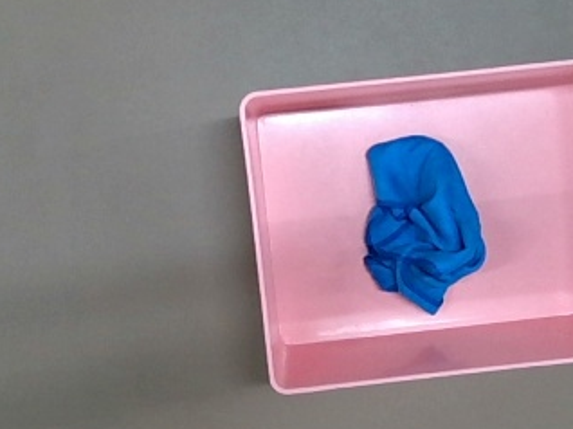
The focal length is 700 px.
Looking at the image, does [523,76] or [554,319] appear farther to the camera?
[554,319]

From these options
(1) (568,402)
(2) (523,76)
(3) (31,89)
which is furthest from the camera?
(1) (568,402)

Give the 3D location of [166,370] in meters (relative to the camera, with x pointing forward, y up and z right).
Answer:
(0.653, -0.147, -0.113)

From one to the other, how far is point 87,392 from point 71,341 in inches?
2.01

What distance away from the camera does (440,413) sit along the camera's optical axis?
0.663 metres

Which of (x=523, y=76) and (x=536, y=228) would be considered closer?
(x=523, y=76)

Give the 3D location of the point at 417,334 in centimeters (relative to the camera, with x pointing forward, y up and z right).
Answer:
(64.8, -11.1, 12.1)

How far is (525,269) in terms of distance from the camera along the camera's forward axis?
650 millimetres

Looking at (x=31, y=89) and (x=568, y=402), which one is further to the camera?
(x=568, y=402)

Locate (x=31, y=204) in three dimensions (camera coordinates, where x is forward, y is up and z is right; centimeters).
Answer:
(63.4, 0.9, -23.4)

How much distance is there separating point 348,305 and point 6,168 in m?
0.339

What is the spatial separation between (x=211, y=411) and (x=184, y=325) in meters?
0.088

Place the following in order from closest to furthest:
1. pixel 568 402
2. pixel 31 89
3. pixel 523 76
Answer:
1. pixel 523 76
2. pixel 31 89
3. pixel 568 402

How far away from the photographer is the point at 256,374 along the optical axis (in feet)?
2.152

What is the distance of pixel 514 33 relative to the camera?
627 mm

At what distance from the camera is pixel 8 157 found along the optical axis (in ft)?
2.064

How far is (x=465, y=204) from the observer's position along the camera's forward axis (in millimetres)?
604

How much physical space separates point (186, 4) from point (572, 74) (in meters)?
0.342

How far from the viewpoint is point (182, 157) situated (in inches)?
24.91

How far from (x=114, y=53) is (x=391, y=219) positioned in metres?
0.289

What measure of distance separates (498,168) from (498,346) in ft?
0.528

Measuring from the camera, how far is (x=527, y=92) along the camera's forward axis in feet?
2.074

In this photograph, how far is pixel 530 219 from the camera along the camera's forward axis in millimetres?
645
